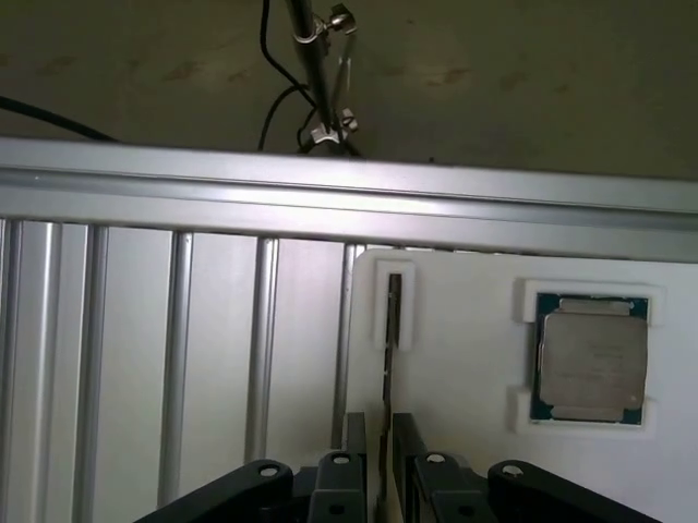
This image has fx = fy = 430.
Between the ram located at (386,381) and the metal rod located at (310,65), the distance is thirty-four centimetres.
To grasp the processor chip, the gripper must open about four centimetres.
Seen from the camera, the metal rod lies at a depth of forty-one centimetres.
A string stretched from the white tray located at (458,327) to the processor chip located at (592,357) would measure five centimetres.
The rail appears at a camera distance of twenty centimetres.
